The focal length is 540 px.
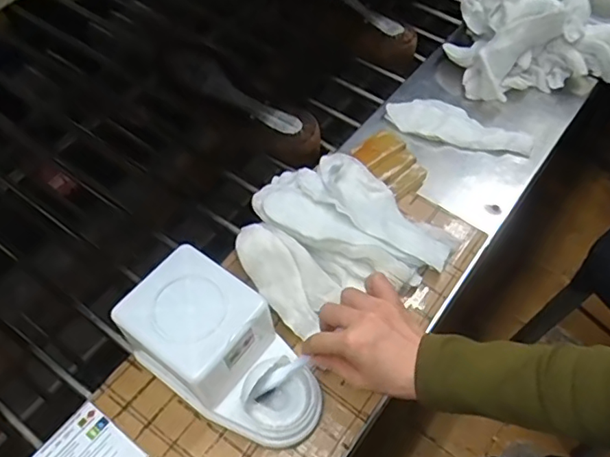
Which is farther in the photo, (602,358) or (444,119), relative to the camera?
(444,119)

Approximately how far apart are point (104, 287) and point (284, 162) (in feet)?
1.37

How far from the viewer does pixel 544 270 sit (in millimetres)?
1597

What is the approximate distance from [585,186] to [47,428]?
1.62 m

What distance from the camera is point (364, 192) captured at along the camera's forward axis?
0.64 meters

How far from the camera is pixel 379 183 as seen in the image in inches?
25.58

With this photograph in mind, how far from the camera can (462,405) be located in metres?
0.42

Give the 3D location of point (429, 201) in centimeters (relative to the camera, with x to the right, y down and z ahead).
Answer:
(15.8, -3.4, 67.5)

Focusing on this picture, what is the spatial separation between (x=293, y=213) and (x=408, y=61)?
0.44 metres

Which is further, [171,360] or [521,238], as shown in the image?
[521,238]

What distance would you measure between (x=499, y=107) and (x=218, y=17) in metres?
0.62

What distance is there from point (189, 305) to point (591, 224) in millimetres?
1545

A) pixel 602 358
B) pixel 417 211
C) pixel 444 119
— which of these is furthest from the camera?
pixel 444 119

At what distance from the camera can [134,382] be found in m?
0.56

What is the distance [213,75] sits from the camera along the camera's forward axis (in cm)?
79.4

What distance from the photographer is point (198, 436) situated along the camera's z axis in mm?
526

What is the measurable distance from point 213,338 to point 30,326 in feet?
2.02

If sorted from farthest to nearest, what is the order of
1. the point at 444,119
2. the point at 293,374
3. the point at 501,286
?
the point at 501,286 → the point at 444,119 → the point at 293,374

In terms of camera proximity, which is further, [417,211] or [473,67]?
[473,67]

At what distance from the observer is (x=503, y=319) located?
148.0cm

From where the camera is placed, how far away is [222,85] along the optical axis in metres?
0.79

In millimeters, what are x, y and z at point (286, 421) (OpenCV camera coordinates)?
(-17, 179, 503)

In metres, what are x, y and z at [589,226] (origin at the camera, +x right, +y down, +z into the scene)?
(0.901, -0.006, 1.654)
